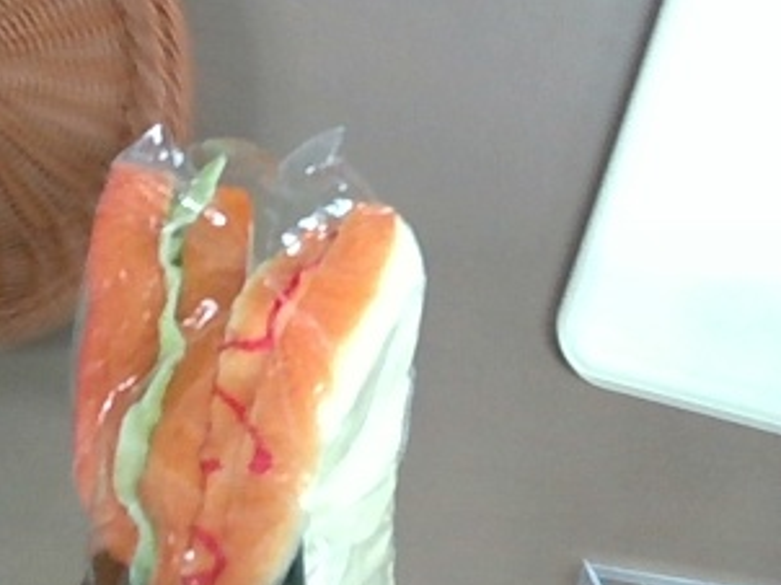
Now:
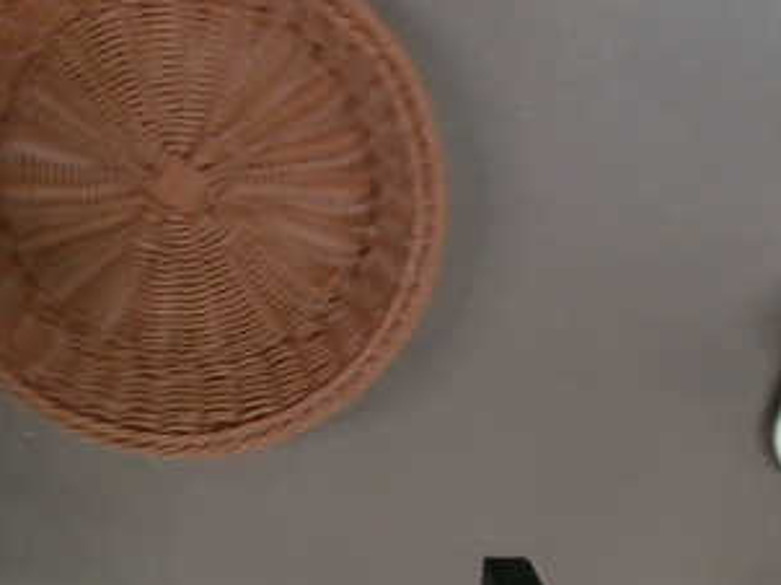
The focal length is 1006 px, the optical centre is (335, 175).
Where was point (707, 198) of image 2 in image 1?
[478, 84]
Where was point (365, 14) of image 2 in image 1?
out of view
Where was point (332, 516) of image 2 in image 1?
hidden
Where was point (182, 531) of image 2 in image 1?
out of view
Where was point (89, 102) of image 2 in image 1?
out of view
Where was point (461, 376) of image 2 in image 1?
hidden
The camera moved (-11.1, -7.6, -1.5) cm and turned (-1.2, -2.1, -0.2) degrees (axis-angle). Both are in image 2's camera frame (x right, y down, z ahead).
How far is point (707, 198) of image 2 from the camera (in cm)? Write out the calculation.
Same point in image 1: (478, 84)
Lens distortion: small
With the camera's turn undone = (478, 84) rotated by (1.2, 2.1, 0.2) degrees = (517, 63)
Shift in x = 517 - 707 = -190 px
Pixels from centre = 517 - 335 = 182 px
Depth = (focal length × move right - pixels from centre × move ahead) / shift = (1006 × (-11.1) - 182 × (-1.5)) / (-190) = (-11166.6 - (-273)) / (-190) = -10893.6 / (-190) = 57.3 cm
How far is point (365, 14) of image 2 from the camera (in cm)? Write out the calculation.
Same point in image 1: out of view, so can't triangulate
Estimated depth ≈ 50.2 cm
